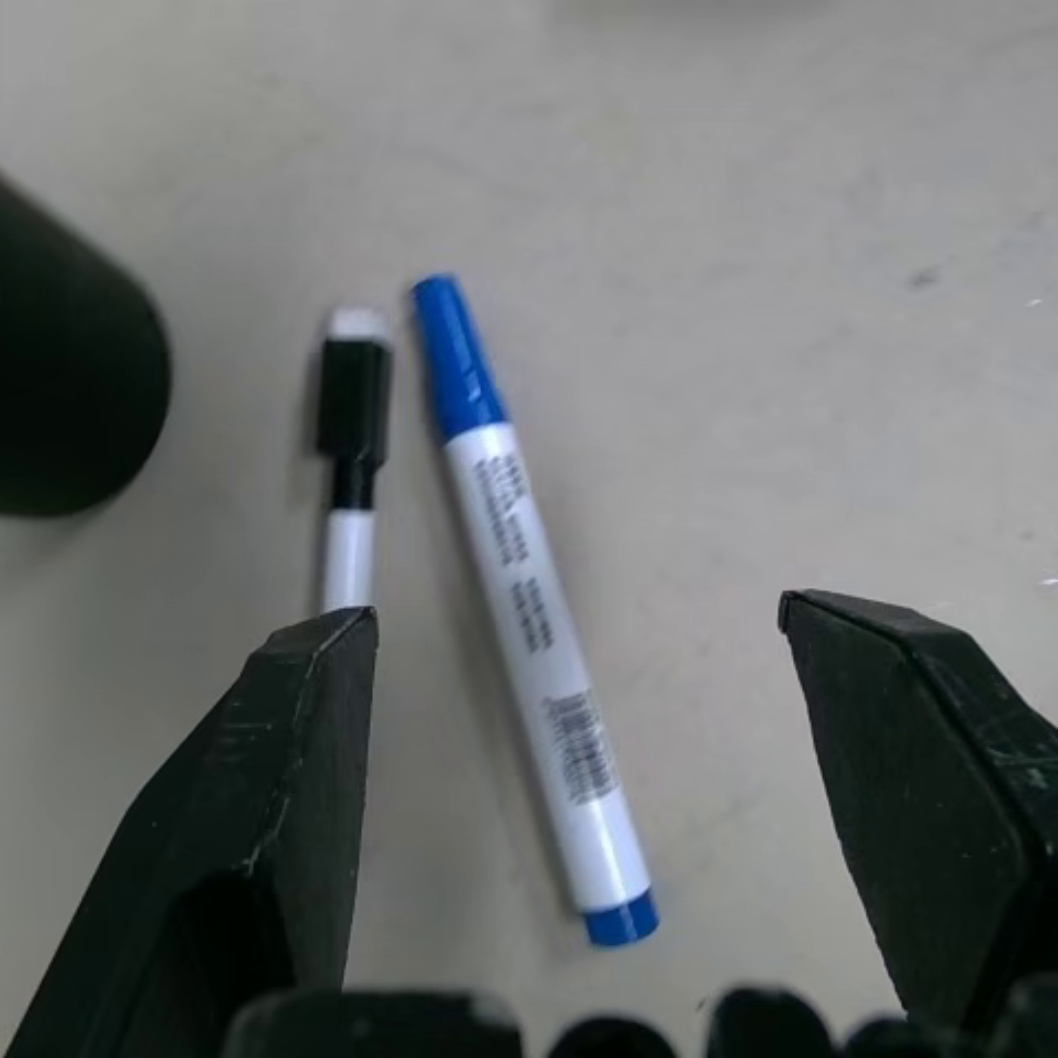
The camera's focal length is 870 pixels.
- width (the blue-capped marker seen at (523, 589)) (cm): 1.4
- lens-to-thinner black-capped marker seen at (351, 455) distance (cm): 16.9
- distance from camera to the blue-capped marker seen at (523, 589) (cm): 16.5
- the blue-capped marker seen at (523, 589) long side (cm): 12.8
